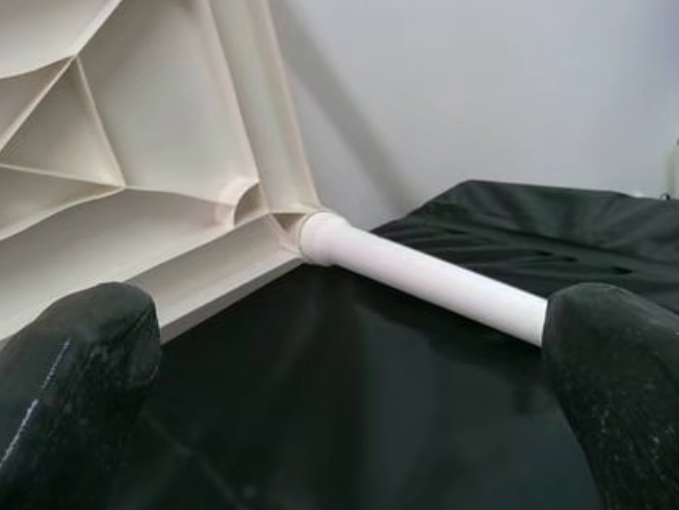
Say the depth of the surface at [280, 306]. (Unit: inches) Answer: It's about 20.3 inches away.
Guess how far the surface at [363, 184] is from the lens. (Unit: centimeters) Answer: I'd say 69.4 centimeters.
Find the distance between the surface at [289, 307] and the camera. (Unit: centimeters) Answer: 51.3 centimeters, roughly.
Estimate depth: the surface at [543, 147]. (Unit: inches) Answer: 33.7 inches, roughly.
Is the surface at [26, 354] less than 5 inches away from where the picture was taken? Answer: yes
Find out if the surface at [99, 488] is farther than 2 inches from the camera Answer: yes
